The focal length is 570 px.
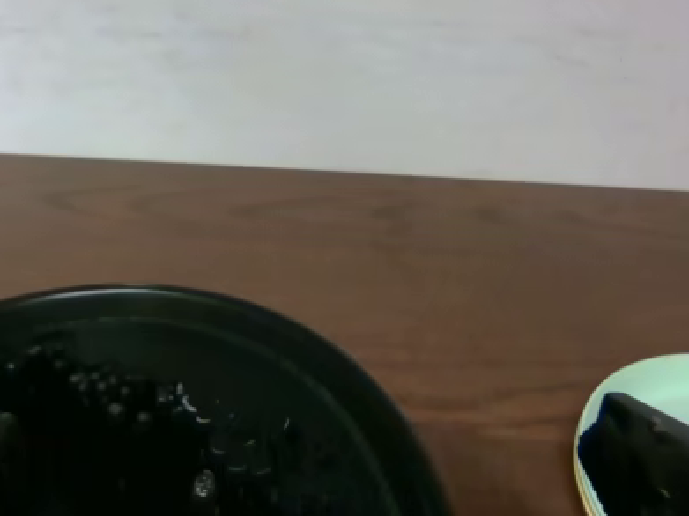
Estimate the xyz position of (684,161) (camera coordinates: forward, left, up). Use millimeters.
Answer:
(595, -337, 97)

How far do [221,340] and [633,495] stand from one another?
29.8cm

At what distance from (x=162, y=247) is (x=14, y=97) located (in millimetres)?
309

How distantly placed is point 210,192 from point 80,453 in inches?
12.39

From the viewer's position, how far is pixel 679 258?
0.47 meters

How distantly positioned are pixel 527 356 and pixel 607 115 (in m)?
0.33

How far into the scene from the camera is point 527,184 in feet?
1.89

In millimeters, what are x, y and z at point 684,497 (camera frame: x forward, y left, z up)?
(72, -40, -29)

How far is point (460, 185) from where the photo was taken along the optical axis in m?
0.57

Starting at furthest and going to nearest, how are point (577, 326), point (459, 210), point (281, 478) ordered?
point (459, 210) > point (577, 326) > point (281, 478)

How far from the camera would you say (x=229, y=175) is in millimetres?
582

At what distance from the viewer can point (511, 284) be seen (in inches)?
16.86

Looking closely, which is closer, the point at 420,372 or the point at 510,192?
the point at 420,372

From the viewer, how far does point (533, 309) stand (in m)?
0.40

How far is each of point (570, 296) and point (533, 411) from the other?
0.399ft

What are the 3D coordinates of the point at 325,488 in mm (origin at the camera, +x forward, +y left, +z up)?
(275, 10, -110)

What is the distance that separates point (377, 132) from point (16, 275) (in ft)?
1.20

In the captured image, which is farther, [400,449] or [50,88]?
[50,88]

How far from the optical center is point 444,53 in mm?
552

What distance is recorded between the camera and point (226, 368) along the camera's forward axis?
1.103ft

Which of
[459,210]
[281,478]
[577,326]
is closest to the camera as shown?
[281,478]

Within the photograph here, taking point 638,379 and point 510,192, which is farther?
point 510,192

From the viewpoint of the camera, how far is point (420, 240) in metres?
0.48
